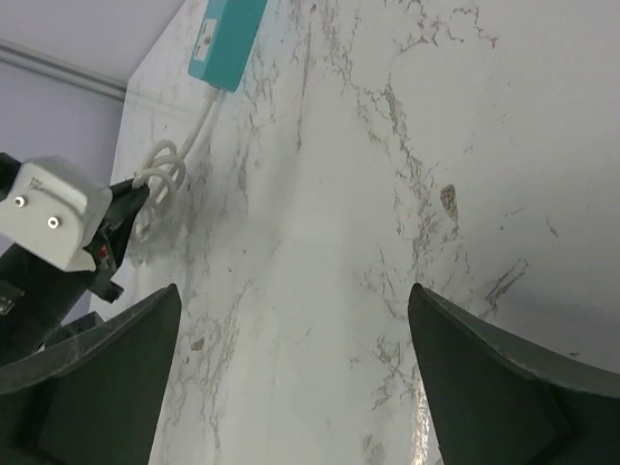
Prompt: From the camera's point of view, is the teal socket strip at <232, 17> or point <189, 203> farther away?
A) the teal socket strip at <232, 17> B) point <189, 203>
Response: B

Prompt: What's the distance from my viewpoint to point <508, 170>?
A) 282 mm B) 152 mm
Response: B

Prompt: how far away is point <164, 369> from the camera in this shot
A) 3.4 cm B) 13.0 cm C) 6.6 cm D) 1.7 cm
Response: B

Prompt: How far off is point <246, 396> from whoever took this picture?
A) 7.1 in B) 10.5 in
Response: B

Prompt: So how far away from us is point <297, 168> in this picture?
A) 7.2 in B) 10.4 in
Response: B

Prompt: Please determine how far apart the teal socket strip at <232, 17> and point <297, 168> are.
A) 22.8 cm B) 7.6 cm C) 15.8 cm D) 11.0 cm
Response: C

